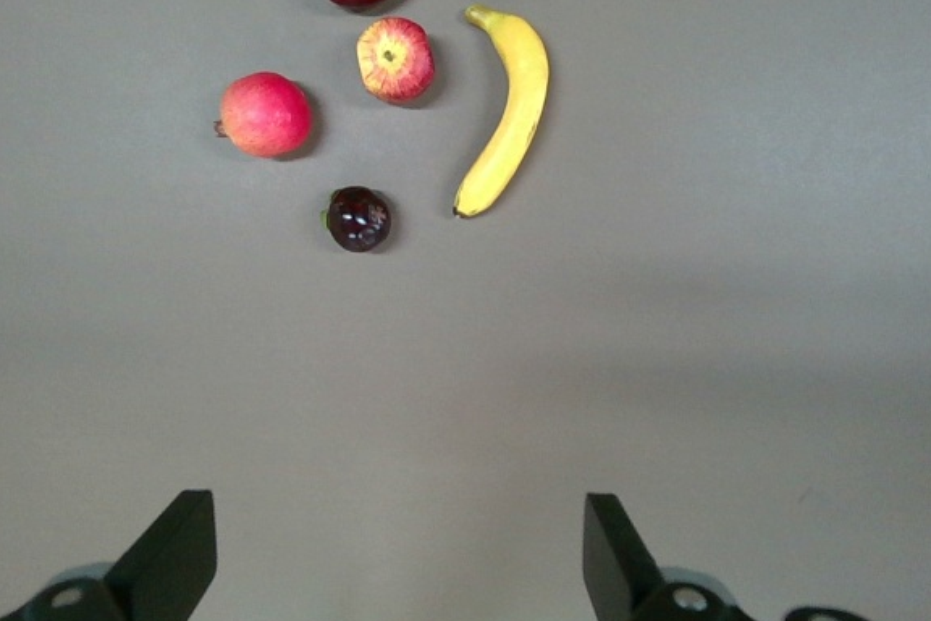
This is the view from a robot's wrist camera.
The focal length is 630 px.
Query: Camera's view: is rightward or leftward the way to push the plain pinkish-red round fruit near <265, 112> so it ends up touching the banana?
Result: rightward
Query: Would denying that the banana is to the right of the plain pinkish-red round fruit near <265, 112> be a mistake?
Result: yes
